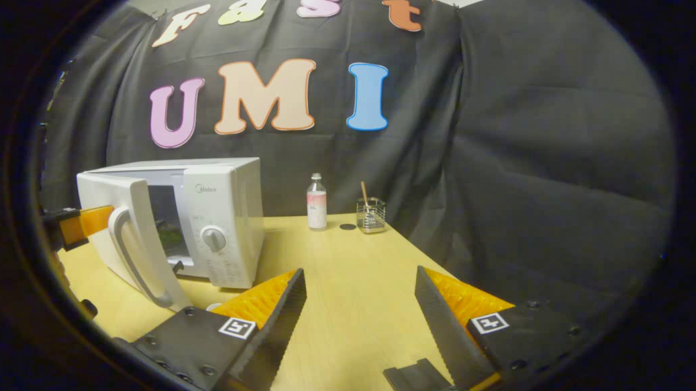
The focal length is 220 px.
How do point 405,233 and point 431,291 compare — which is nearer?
point 431,291

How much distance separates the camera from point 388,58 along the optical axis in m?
0.683

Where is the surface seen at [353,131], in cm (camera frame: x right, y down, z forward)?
(1.8, -26.0, 73.9)

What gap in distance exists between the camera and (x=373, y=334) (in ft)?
0.776

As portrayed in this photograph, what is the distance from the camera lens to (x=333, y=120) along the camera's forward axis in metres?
0.712

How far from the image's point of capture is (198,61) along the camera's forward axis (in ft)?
1.744

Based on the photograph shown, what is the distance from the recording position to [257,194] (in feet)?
1.602

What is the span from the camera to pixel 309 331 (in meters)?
0.238

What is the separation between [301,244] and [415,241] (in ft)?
2.010

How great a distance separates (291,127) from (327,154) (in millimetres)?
169

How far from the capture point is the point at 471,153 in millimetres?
790

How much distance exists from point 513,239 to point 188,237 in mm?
998

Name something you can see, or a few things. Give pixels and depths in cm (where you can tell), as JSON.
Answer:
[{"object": "food", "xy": [170, 239]}, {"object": "wire cup", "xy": [370, 214]}, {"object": "small bottle", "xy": [316, 201], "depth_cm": 63.7}, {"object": "microwave", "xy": [225, 204], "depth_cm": 27.5}]

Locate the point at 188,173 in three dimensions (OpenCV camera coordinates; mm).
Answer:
(-229, -31, 247)

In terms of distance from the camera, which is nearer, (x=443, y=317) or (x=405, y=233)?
(x=443, y=317)

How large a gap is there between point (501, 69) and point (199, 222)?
1.076 metres

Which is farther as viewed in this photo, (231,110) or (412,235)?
(412,235)

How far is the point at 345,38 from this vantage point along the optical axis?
0.632m
